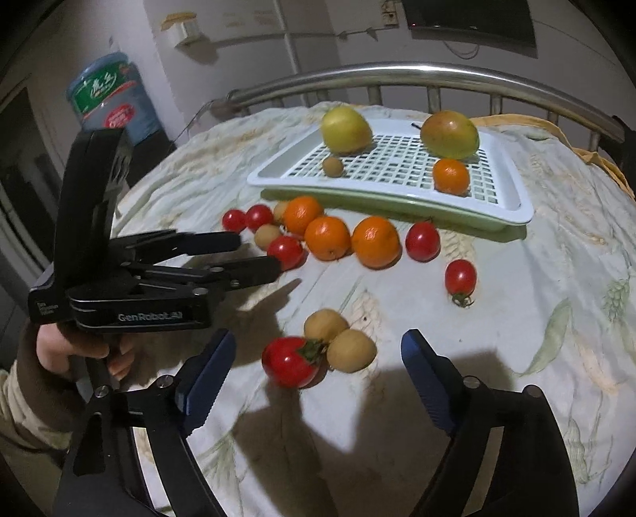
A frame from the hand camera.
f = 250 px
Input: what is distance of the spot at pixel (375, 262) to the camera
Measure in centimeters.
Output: about 17.9 cm
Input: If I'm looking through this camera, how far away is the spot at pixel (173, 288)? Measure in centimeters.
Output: about 10.7 cm
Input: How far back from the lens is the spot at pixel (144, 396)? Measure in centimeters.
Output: about 6.1 cm
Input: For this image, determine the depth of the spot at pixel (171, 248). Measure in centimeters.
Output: about 17.6 cm
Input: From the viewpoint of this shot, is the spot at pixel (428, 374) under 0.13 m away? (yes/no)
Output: yes
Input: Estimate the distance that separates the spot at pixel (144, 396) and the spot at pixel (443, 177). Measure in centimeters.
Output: about 26.7 cm
